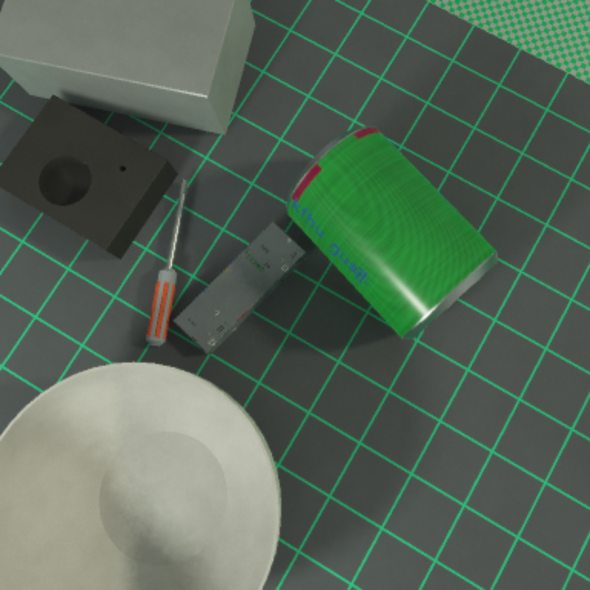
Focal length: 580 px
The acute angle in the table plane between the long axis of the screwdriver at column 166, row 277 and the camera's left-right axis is 82 degrees.
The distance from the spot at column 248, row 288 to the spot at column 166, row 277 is 5.2 centimetres.
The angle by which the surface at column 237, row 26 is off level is 90 degrees.
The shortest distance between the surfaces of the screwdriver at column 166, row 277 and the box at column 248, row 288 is 0.4 centimetres.
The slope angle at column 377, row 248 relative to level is 30 degrees.
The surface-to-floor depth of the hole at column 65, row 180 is 1.2 centimetres.
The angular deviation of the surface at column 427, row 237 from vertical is 83 degrees.
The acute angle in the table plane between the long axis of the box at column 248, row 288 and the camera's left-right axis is 46 degrees.
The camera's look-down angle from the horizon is 79 degrees.
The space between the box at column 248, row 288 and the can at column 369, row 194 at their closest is 1.1 centimetres.
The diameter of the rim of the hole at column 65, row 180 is 3.3 centimetres.
